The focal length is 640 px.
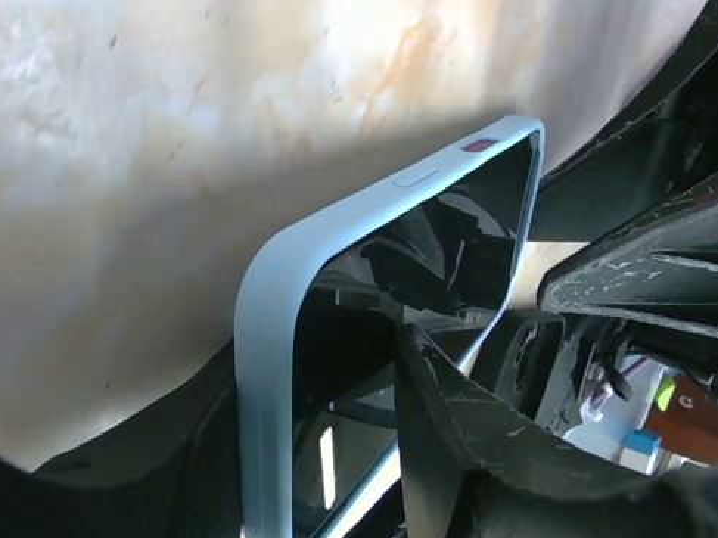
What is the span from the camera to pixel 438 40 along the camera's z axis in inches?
6.51

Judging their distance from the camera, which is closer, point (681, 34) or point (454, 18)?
point (454, 18)

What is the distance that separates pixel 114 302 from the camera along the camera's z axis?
0.379 feet

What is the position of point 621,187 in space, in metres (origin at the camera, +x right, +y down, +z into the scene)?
(0.098, -0.030, 0.243)

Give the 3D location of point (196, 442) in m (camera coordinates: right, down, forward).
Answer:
(-0.022, 0.023, 0.085)

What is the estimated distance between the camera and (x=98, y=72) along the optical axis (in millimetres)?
96

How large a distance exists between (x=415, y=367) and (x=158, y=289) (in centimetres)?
5.2

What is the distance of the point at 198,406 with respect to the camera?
97 millimetres

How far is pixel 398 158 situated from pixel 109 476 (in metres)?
0.124

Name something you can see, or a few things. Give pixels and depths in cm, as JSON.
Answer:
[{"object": "case", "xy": [273, 348], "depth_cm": 11.0}]

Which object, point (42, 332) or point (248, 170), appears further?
point (248, 170)

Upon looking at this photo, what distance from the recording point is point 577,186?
238mm

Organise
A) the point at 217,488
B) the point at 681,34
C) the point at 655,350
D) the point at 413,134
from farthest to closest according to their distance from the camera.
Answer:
the point at 655,350 → the point at 681,34 → the point at 413,134 → the point at 217,488

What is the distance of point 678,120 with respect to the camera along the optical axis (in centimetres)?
23.0

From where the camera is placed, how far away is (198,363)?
141 mm

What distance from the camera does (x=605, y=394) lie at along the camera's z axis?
1.755 feet

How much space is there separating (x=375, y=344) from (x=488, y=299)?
8.1 cm

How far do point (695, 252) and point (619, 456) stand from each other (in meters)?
0.709
